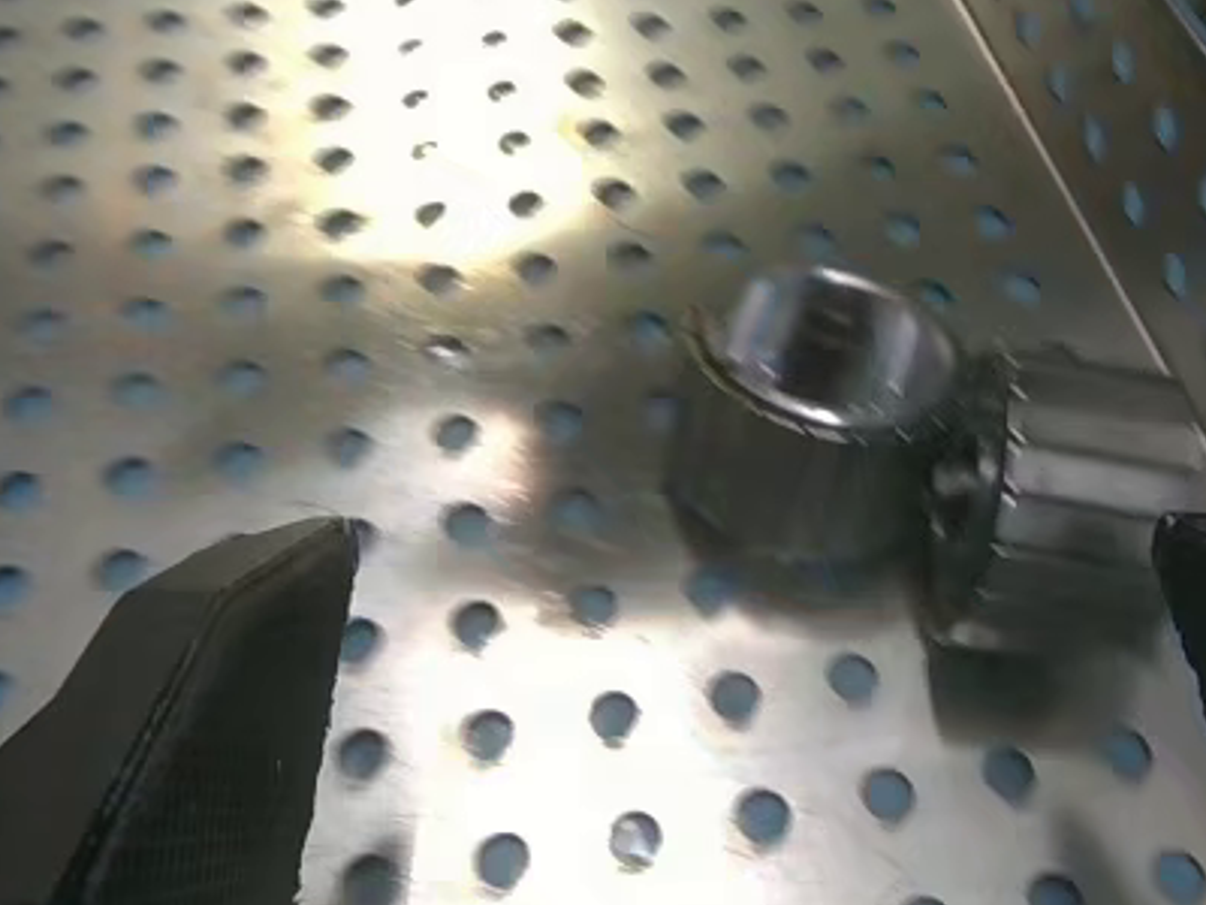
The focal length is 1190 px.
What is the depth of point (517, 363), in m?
0.168
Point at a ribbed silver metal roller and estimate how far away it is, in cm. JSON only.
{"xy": [1074, 454], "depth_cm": 13.3}
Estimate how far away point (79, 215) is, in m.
0.188
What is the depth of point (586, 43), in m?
0.212
